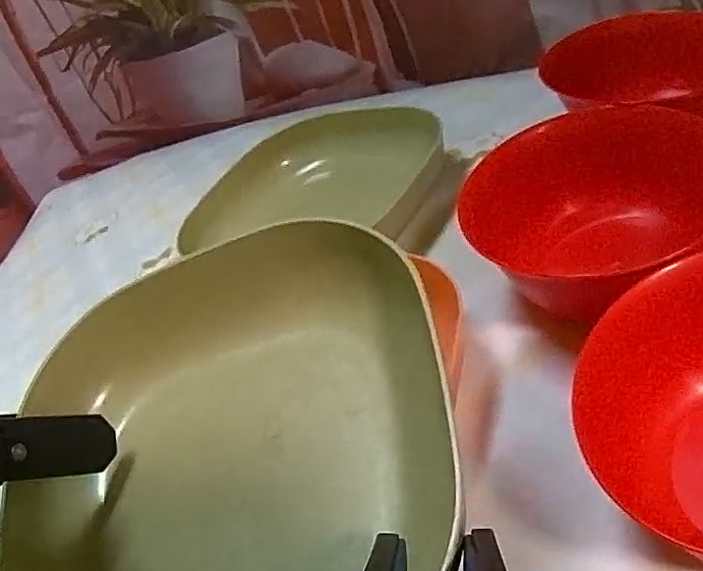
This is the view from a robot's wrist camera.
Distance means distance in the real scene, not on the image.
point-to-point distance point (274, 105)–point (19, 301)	299 millimetres
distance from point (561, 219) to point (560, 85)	93 millimetres
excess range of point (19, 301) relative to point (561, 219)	215 millimetres
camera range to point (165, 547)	186 millimetres
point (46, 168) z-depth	860 millimetres
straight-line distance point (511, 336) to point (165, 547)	175 millimetres
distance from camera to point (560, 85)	378 millimetres
